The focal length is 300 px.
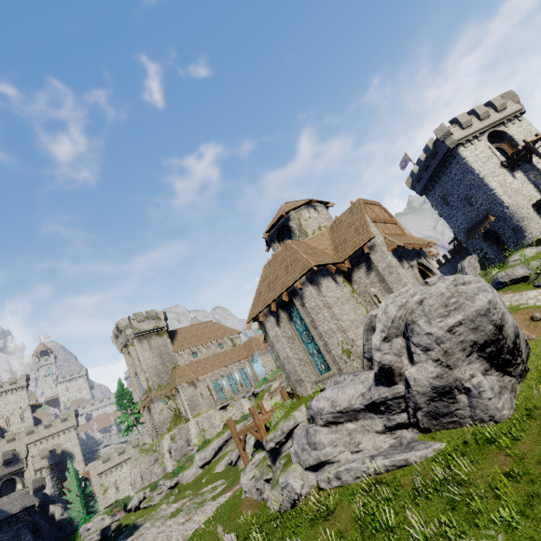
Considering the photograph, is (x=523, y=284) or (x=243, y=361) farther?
(x=243, y=361)

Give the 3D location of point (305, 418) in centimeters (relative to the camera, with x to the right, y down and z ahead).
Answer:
(192, 803, 1587)

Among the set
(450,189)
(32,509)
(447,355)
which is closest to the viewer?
(447,355)

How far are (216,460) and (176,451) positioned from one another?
11116mm

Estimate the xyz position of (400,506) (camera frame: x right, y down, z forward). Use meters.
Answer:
(4.22, 7.66, 9.31)

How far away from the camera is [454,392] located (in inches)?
412

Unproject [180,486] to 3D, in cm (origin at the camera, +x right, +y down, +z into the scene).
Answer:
(-1056, 2561, 3508)

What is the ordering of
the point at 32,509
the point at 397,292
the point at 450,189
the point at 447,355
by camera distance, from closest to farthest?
1. the point at 447,355
2. the point at 397,292
3. the point at 450,189
4. the point at 32,509

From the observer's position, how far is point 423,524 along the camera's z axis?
804 cm

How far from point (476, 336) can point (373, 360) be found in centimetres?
373

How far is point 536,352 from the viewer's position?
11.1m

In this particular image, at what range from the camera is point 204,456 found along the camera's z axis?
1396 inches

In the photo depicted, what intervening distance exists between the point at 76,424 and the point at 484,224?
3452 inches

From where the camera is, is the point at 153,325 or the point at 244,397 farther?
the point at 153,325

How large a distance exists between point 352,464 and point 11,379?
95327 mm

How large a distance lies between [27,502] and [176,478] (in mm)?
24904

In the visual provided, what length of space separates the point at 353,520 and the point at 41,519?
5549 centimetres

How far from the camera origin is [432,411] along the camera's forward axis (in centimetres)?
1093

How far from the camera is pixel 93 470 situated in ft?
201

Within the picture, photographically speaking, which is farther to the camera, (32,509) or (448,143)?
(32,509)

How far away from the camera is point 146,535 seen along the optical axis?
81.0ft

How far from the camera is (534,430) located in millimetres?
9052

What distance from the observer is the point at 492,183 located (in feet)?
109
